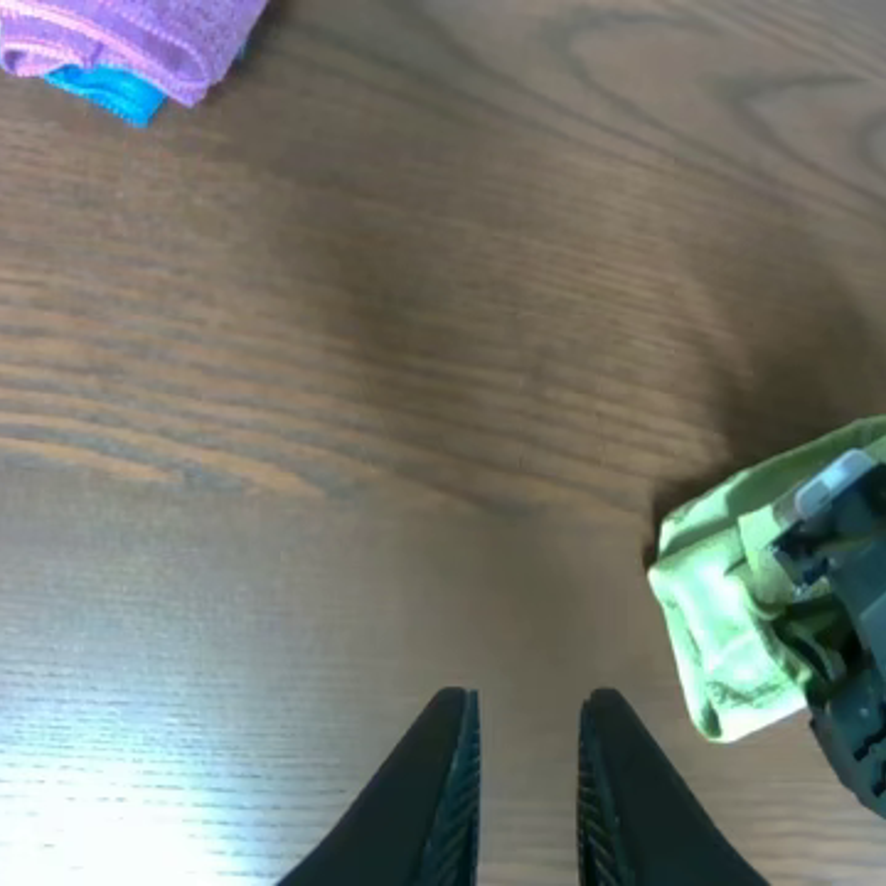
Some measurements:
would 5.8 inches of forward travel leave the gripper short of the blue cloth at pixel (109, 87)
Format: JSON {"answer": true}
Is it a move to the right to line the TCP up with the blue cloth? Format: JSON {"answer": false}
